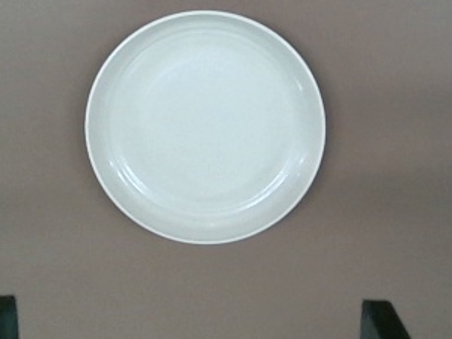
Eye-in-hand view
**Question:** how wide would u say the plate is
[cm] No need to be exact. Return JSON.
**Answer:** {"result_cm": 20}

